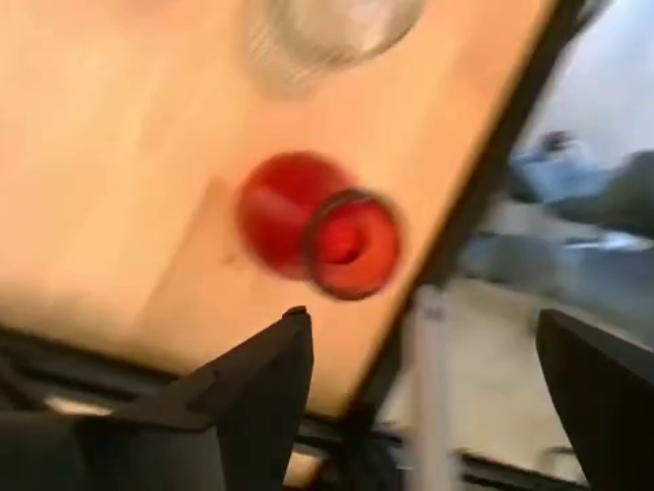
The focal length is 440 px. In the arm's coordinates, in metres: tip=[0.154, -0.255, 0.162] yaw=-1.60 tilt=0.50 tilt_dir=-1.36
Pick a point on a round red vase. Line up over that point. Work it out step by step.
Round red vase: pixel (319, 225)
Going straight down, the gripper lands at: (320, 258)
Error right in the picture ≈ 0.001 m
Error up in the picture ≈ 0.013 m
Picture right, in the arm's axes = (cos(yaw), sin(yaw)) = (cos(-1.60), sin(-1.60)) = (-0.029, -1.000)
Picture up, in the arm's axes = (-sin(yaw), cos(yaw)) = (1.000, -0.029)
Move = error right · picture right + error up · picture up = 0.001 · (-0.029, -1.000) + 0.013 · (1.000, -0.029) = (0.013, -0.001) m
New position = tip + move = (0.154, -0.255) + (0.013, -0.001) = (0.167, -0.256) m
Length of the move = √(0.013² + (-0.001)²) = 0.013 m
Lined up before moving (within 0.02 m)? 0.013 < 0.02, so yes
